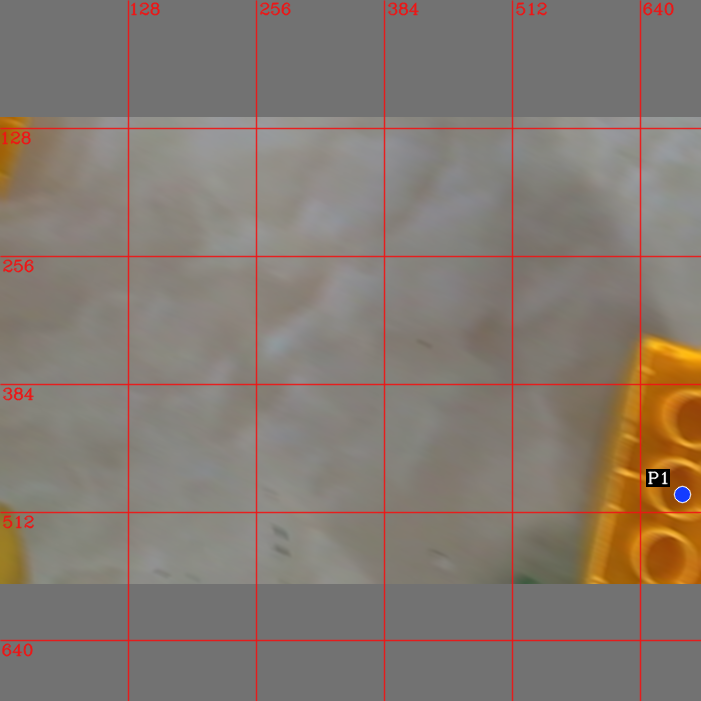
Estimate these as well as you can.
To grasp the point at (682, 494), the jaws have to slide right.
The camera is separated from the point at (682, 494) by 0.178 m.
